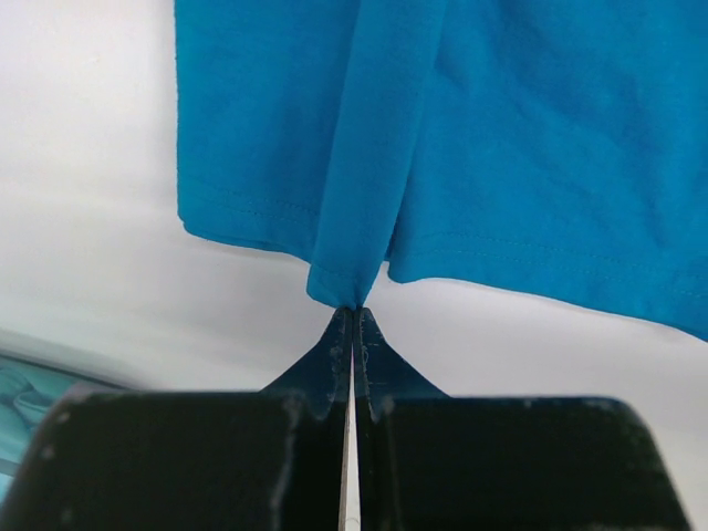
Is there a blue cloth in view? yes
